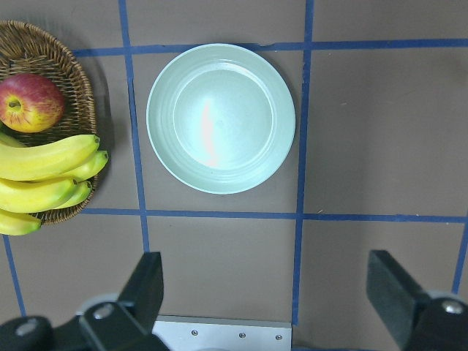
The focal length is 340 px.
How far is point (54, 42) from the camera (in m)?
0.434
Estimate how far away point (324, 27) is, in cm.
42.9
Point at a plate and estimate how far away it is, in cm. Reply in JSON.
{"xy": [221, 116], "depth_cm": 46.8}
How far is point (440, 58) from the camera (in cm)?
42.8
